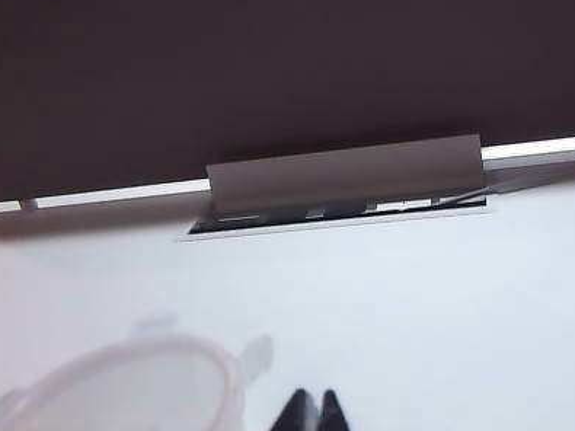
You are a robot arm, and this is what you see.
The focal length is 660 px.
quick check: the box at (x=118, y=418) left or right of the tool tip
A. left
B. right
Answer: A. left
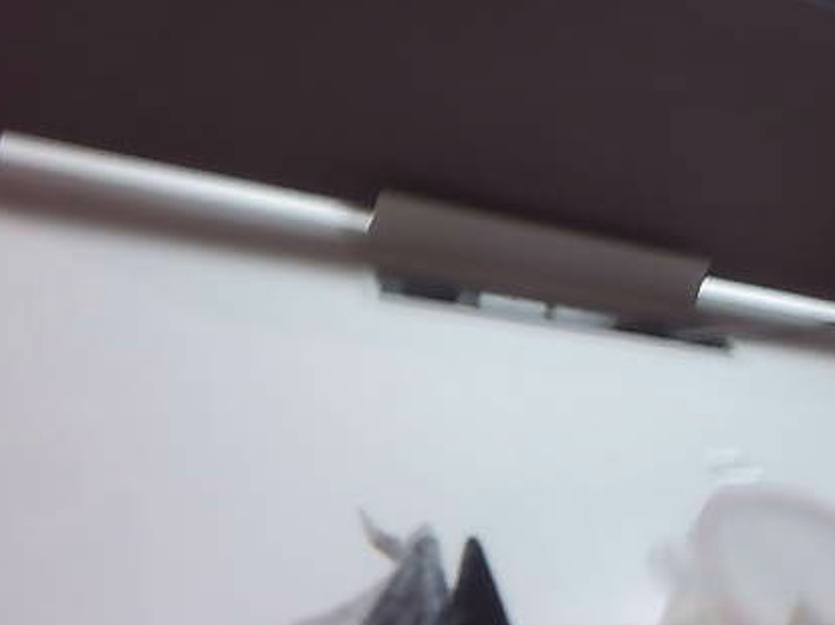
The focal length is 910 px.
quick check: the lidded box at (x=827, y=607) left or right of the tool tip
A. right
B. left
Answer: A. right
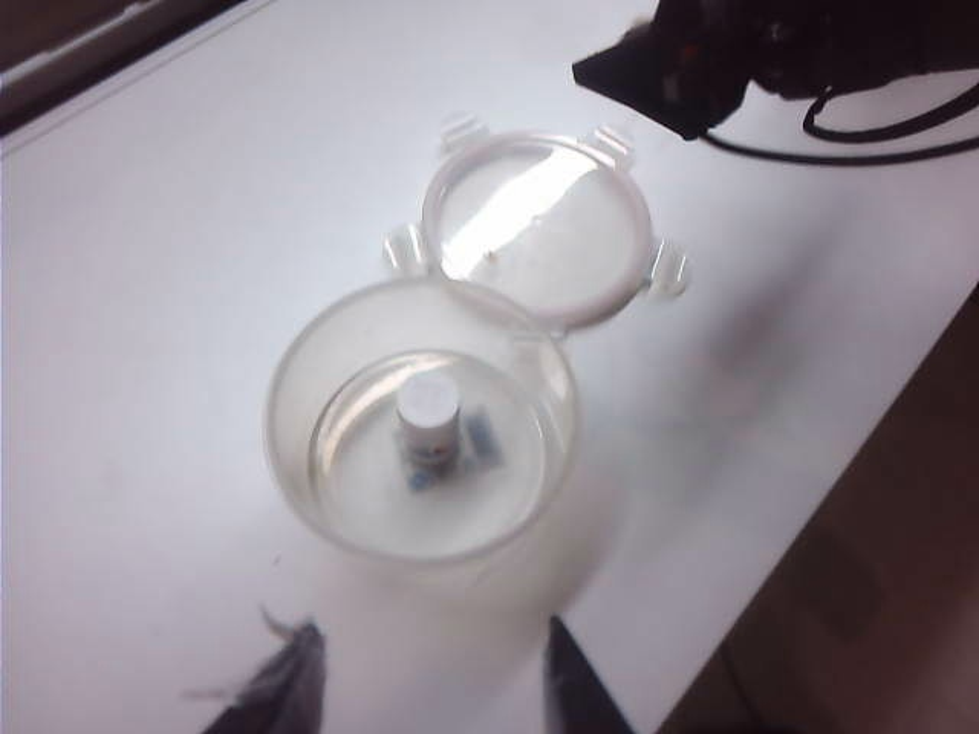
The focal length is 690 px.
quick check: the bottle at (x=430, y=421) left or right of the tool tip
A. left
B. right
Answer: A. left
